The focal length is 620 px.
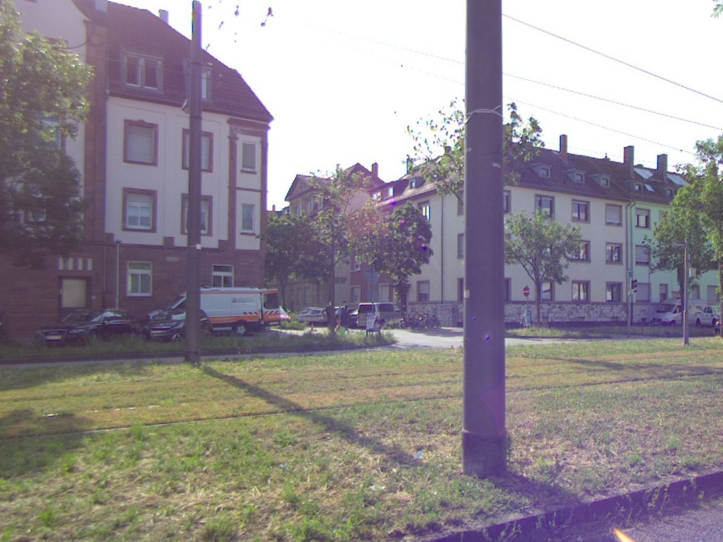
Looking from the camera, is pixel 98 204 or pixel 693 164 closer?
pixel 693 164

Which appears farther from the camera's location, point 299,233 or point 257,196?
point 257,196

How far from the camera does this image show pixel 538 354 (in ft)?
49.1

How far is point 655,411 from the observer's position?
22.2 ft

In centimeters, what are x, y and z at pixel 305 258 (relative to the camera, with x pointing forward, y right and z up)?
(6461, -551, 119)

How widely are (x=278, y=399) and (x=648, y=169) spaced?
5847 cm

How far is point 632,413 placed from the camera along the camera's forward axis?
21.9ft

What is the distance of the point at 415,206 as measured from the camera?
43.8 m

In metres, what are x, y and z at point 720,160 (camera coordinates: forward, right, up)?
(24.39, 15.18, 4.54)

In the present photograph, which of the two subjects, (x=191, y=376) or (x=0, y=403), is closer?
(x=0, y=403)

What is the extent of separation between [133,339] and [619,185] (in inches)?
1668

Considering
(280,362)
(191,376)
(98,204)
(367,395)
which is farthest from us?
(98,204)

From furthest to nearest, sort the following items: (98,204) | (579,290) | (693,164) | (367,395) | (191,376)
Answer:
(579,290) → (98,204) → (693,164) → (191,376) → (367,395)

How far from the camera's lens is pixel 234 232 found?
120 feet

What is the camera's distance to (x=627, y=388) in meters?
8.57

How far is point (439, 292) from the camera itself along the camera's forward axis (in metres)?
47.4

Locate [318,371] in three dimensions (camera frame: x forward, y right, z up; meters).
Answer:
(11.86, -0.77, -1.83)

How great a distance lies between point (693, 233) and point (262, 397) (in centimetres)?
3713

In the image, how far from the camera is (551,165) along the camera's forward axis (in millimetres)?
50008

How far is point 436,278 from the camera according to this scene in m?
48.0

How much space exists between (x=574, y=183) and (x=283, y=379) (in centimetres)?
4240

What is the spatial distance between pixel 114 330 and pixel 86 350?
217cm

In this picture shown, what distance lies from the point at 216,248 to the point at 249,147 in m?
5.93
